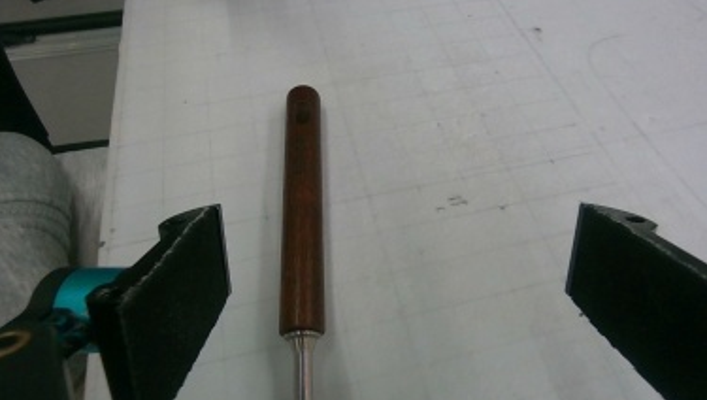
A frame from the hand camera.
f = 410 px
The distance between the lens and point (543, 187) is 19.5 centimeters.
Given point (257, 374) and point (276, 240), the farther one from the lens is point (276, 240).
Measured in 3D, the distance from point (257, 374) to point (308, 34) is 20.2 centimeters.
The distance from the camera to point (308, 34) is 26.1 centimeters.
